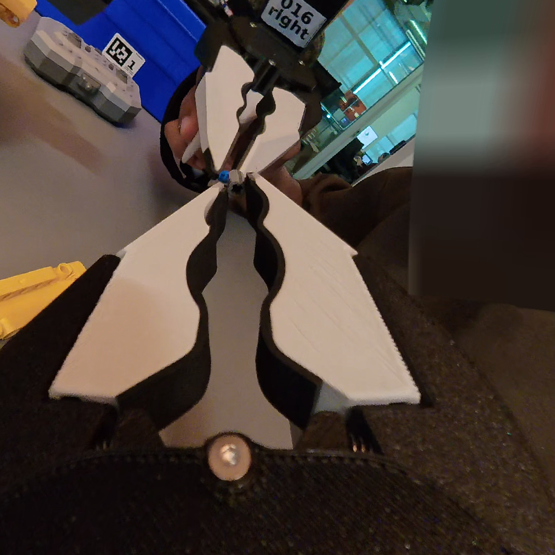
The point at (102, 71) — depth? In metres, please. 0.292 metres
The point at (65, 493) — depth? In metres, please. 0.050 metres
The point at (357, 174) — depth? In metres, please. 4.444 metres
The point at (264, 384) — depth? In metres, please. 0.081 metres
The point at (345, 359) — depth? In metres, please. 0.075 metres
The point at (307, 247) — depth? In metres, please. 0.101 metres
